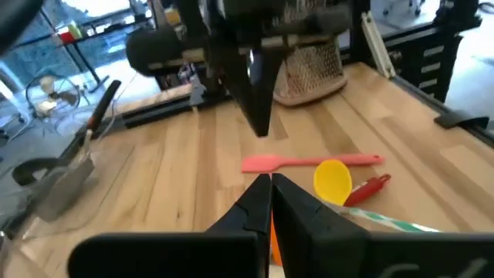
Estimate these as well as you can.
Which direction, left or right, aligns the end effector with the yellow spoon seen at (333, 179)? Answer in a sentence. The yellow spoon seen at (333, 179) is positioned to the gripper's right.
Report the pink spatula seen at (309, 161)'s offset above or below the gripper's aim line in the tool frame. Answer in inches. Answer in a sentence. The up/down offset of the pink spatula seen at (309, 161) from the tool axis, in gripper coordinates, is 4.0 in down.
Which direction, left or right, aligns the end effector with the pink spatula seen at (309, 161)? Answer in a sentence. The pink spatula seen at (309, 161) is positioned to the gripper's right.
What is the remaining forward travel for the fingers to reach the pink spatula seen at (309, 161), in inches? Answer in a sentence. The fingertips would draw level with the pink spatula seen at (309, 161) after a forward move of 9.7 in.
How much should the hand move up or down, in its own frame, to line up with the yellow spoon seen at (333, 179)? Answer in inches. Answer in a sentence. The TCP, moving up or down in the gripper's frame to center on the yellow spoon seen at (333, 179), needs to go 3.5 in down.
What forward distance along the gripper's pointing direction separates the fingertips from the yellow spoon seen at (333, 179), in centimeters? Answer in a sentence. The remaining forward travel before the fingers are even with the yellow spoon seen at (333, 179) is 17.0 cm.
